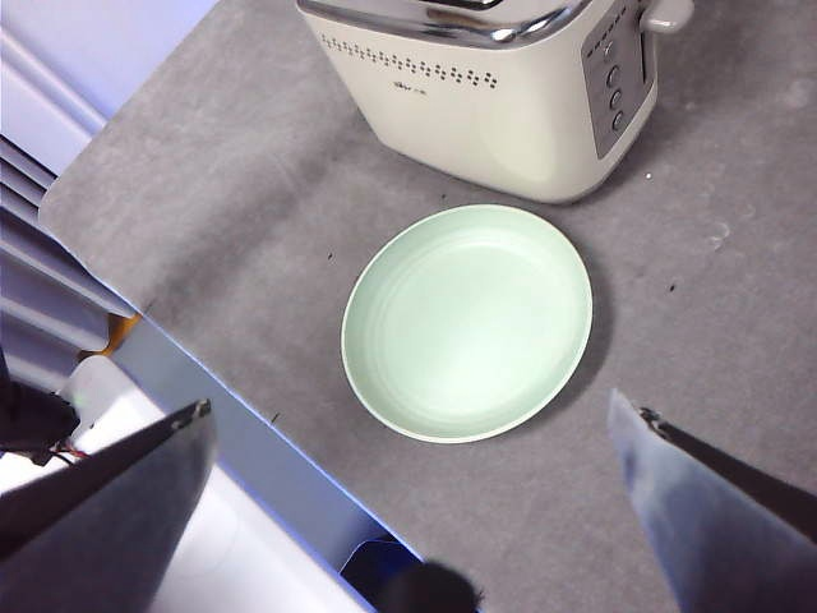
Input: What's the plate seen at (467, 319)'s width (m)? Leave out the unit.
Output: 0.196
Input: How far would I have to move to get from the plate seen at (467, 319) to the toaster seen at (511, 88) in a straight line (m)? Leave out the unit.
Output: 0.175
